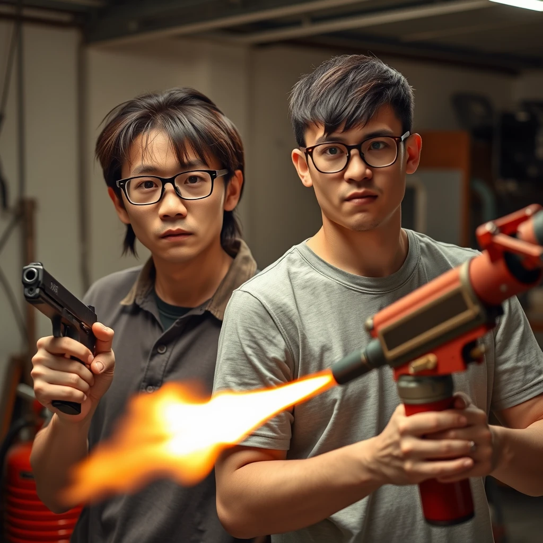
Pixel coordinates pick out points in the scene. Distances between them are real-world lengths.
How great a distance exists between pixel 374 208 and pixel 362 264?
0.13 metres

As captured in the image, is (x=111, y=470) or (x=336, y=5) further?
(x=336, y=5)

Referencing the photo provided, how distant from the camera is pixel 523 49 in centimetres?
539

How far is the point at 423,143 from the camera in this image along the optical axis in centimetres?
520

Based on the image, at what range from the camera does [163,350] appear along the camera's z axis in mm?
1570

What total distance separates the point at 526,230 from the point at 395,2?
118 inches

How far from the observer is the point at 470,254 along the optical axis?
1374 mm

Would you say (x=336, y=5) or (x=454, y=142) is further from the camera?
(x=454, y=142)

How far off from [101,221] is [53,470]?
9.19 ft

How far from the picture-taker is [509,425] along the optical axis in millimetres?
1310

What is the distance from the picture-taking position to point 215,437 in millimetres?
1208

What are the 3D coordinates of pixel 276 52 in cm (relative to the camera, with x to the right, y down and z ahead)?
(3, -158, 490)

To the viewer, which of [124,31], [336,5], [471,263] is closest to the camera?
[471,263]

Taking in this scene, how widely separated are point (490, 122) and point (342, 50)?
5.15 ft

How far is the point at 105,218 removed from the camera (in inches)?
165

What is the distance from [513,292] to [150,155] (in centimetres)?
92

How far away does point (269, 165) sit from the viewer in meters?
4.95

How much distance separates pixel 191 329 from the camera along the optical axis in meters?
1.58

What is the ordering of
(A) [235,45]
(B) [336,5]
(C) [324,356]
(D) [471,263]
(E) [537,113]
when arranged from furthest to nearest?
(E) [537,113]
(A) [235,45]
(B) [336,5]
(C) [324,356]
(D) [471,263]

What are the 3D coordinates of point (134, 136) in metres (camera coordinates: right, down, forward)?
(-0.32, -0.32, 1.58)

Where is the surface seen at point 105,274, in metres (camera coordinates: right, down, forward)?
(-1.05, 0.02, 4.29)

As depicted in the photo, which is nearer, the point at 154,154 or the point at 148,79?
the point at 154,154

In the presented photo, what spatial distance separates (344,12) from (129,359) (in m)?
2.98
